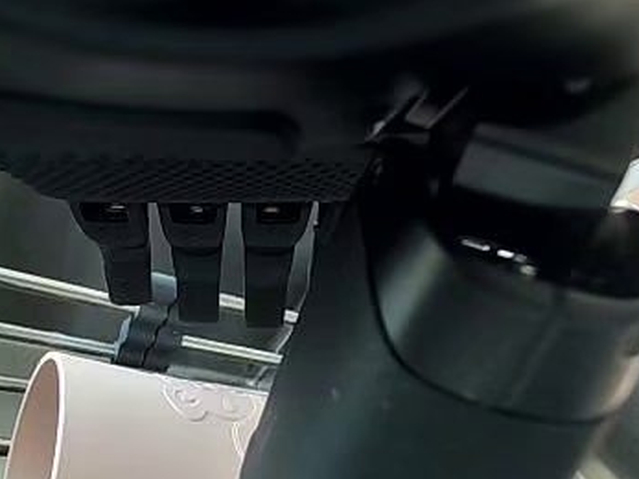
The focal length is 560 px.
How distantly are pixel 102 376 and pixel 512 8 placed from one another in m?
0.16

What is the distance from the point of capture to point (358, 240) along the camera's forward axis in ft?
0.20

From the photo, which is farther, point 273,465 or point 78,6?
point 273,465

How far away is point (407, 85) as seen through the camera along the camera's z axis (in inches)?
2.12

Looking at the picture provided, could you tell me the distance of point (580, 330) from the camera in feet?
0.17

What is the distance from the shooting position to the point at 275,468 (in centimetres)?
6.7

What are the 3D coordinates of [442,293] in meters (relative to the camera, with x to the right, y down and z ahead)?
(0.011, 0.005, 0.052)

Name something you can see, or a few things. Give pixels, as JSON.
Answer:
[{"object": "cup", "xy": [124, 478]}]

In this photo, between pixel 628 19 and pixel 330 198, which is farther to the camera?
pixel 330 198

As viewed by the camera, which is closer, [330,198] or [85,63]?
[85,63]

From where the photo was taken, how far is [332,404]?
6.0 centimetres

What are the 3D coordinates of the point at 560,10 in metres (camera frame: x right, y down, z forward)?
(0.018, -0.017, 0.048)

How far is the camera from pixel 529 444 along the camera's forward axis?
2.18 inches

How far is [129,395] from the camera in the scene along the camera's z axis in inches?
6.76

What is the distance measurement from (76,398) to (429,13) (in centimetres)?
15.4

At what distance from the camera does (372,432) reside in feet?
0.19

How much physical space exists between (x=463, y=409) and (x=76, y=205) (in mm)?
87

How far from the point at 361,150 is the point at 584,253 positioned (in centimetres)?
2.5
